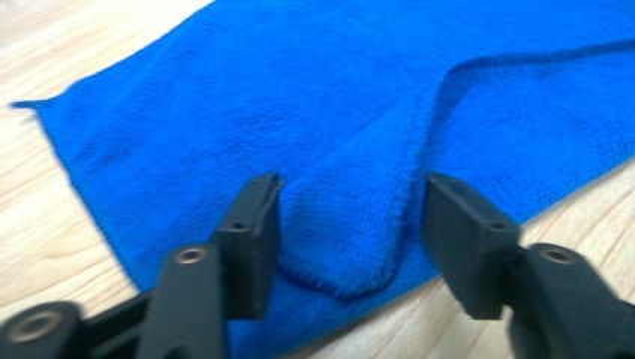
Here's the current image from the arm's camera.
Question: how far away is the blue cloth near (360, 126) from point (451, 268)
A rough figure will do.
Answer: Approx. 8 cm

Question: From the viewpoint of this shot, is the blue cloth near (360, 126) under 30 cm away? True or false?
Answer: True

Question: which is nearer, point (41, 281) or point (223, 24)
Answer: Point (41, 281)

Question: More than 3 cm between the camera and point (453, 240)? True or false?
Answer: True

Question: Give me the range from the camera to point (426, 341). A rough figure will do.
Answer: Approx. 10 cm

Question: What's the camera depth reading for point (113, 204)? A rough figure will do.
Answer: Approx. 14 cm

